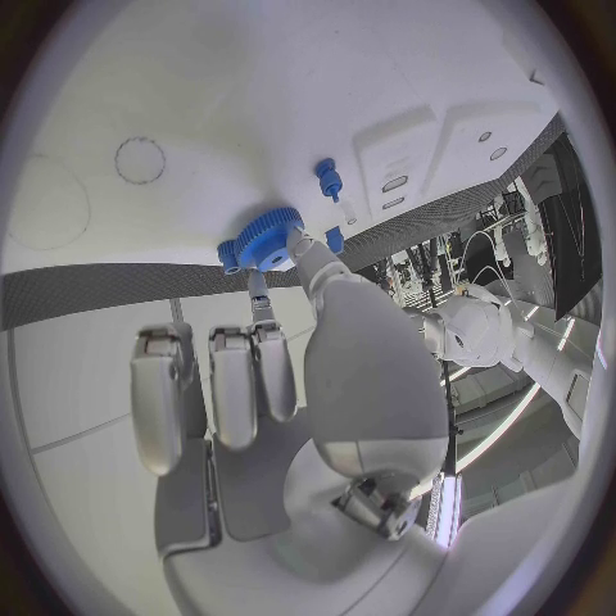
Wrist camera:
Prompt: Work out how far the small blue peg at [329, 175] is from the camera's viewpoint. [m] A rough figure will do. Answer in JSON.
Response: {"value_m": 0.09}

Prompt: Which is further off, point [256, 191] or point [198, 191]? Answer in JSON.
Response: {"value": "point [256, 191]"}

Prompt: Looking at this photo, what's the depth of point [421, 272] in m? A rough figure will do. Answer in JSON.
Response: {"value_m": 0.63}

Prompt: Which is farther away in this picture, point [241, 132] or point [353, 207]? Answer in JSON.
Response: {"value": "point [353, 207]"}

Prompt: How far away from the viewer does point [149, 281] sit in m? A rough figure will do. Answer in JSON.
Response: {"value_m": 0.15}

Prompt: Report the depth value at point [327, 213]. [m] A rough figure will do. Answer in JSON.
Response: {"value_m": 0.16}

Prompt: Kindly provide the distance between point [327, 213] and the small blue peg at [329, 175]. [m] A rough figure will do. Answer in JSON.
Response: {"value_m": 0.07}

